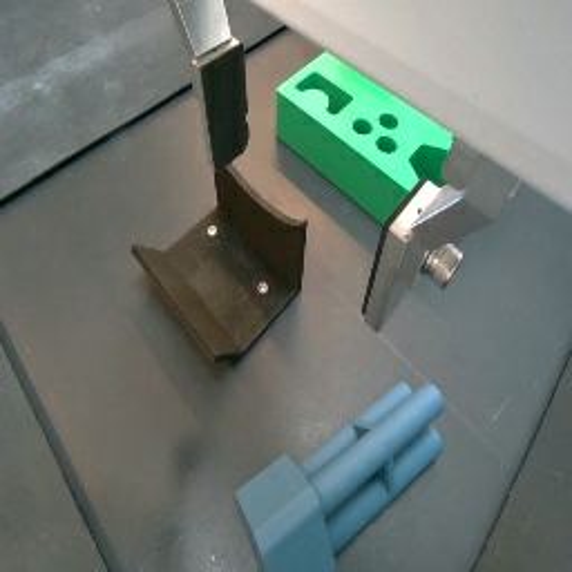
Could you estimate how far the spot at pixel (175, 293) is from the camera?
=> Close to 0.302 metres.
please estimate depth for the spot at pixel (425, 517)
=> About 0.258 metres from the camera.
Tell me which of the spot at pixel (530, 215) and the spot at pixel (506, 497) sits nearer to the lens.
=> Pretty sure it's the spot at pixel (506, 497).
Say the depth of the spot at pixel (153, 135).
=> Depth: 0.444 metres.
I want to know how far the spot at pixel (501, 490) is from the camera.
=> It's 0.267 metres away.
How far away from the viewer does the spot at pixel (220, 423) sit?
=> About 0.286 metres.
